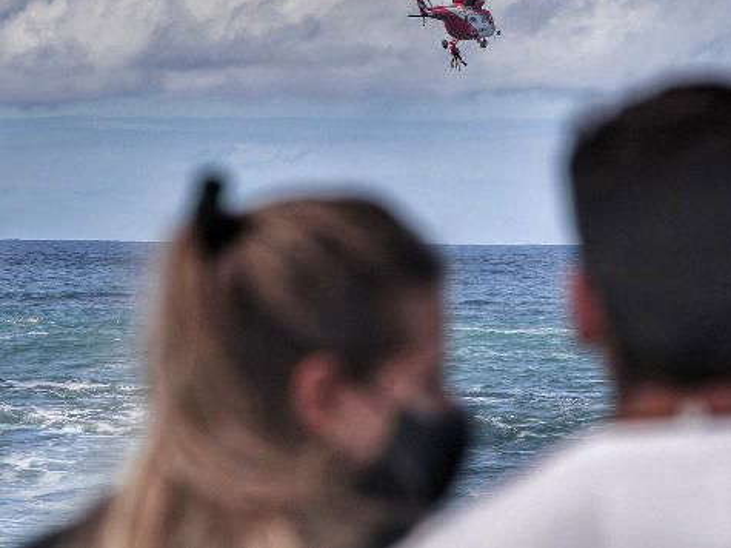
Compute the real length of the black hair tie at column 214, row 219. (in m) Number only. 0.06
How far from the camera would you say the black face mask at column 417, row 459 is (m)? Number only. 1.73
